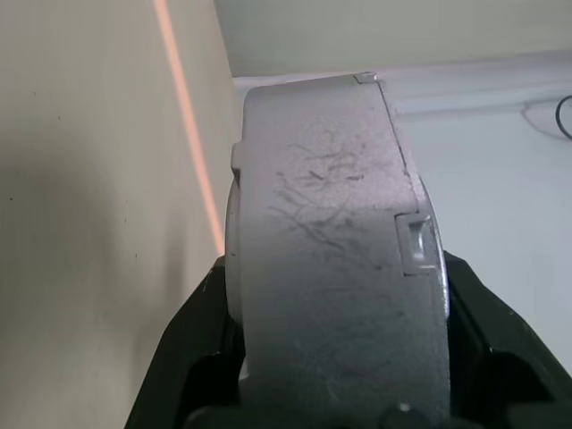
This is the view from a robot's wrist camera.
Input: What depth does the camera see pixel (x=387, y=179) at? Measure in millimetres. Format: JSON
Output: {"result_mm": 66}
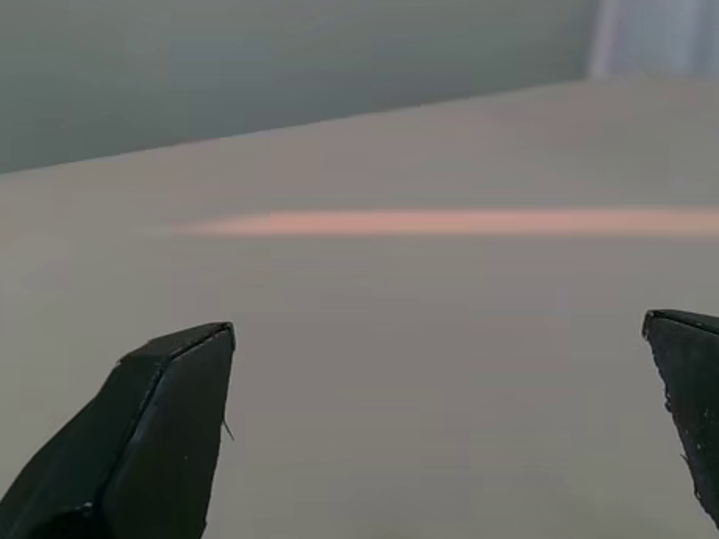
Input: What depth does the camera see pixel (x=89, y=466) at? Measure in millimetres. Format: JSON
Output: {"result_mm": 62}
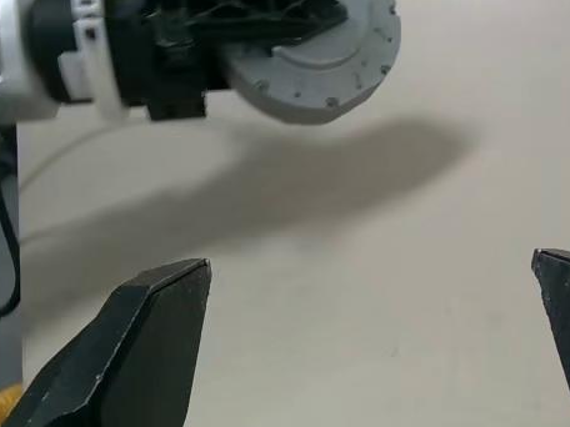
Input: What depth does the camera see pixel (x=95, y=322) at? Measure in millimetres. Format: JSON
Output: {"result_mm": 72}
